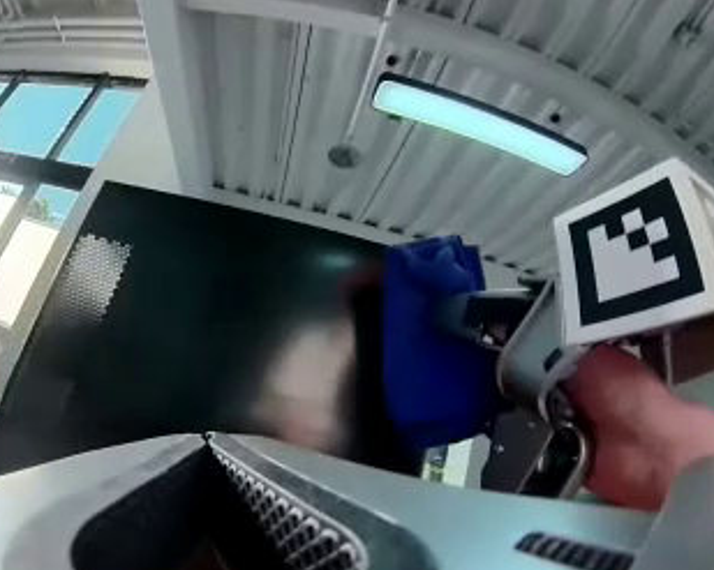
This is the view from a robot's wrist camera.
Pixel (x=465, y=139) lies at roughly two hundred thirty-seven centimetres from the camera.
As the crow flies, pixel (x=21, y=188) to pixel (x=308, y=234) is four hundred sixty-five centimetres.
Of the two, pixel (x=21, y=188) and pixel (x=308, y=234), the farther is pixel (x=21, y=188).
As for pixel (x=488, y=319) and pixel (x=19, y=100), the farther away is pixel (x=19, y=100).
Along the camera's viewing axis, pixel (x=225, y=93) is two hundred seven centimetres out.
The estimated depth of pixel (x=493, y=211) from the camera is three hundred three centimetres.
